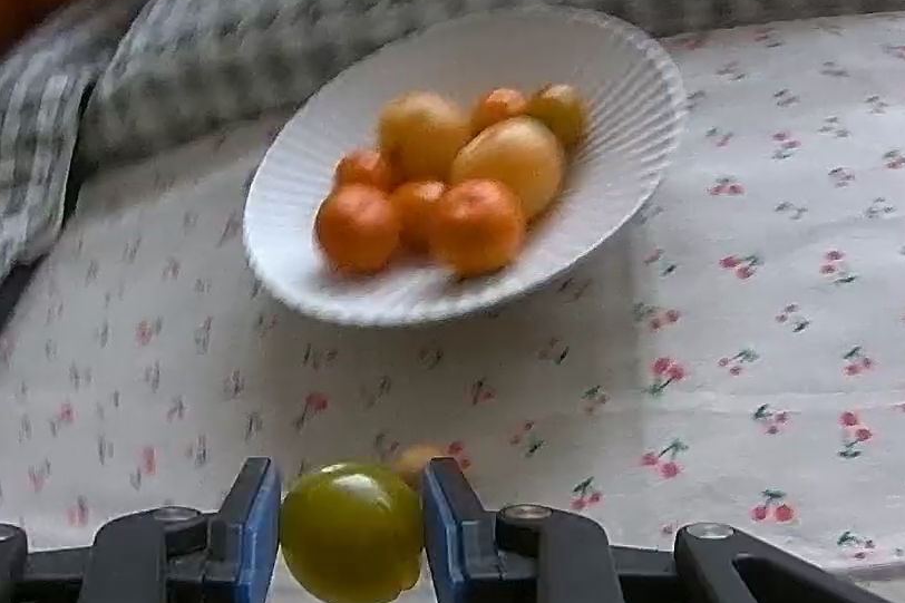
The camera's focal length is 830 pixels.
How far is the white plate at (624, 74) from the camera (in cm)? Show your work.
True size ≈ 21.4 cm
Edges: (246, 254), (680, 80)
Size in pixels = sqrt((680 - 246)^2 + (254 - 80)^2) = 468 px
Depth = focal length * true size / size in pixels = 830 * 21.4 / 468 = 38.0 cm
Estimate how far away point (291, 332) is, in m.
0.40
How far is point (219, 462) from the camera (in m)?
0.36
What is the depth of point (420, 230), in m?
0.36
